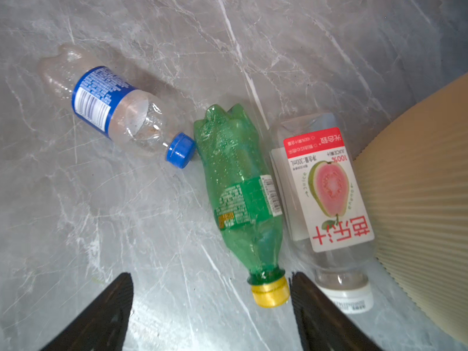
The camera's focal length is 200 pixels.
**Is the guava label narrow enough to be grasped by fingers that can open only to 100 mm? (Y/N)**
Y

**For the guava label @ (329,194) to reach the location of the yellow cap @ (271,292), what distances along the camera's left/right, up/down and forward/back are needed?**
51 mm left; 70 mm down; 10 mm back

